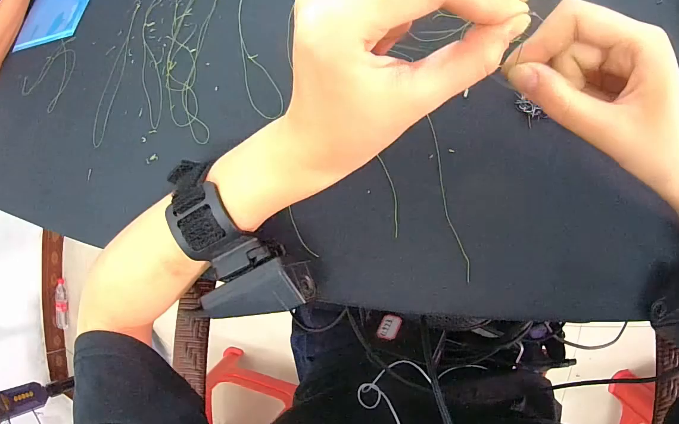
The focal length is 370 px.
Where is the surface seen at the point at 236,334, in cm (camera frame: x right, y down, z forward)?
(-37.1, 43.1, 120.2)

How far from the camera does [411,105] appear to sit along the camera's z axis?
0.423 ft

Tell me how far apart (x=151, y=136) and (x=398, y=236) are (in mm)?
208

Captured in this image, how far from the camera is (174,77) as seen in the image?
26.3cm

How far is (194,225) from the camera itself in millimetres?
177

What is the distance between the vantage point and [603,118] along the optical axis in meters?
0.118

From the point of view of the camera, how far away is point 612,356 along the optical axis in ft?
2.670

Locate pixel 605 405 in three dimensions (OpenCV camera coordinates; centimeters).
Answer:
(77.0, 61.0, 76.3)

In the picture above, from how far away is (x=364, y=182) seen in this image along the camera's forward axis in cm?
22.3

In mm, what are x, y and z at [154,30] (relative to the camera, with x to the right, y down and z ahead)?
(-177, -161, 274)

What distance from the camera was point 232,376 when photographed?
0.916 m

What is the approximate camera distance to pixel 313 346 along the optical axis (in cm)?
47.4

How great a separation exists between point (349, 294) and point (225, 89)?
170 millimetres

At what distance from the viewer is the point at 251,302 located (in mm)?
199
